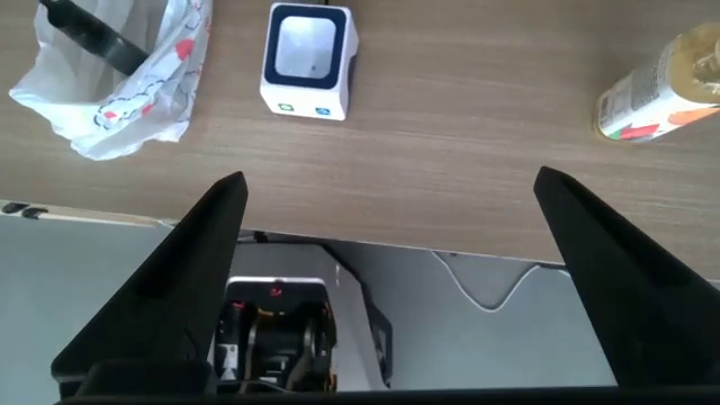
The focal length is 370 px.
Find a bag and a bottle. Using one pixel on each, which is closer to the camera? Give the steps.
Bag: pixel (108, 110), depth ≈ 41.5 cm
Bottle: pixel (666, 96), depth ≈ 31.3 cm
Comparison: 31.3 < 41.5
Closer: bottle
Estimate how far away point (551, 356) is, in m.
1.113
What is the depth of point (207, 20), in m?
0.467
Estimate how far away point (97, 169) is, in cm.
48.6
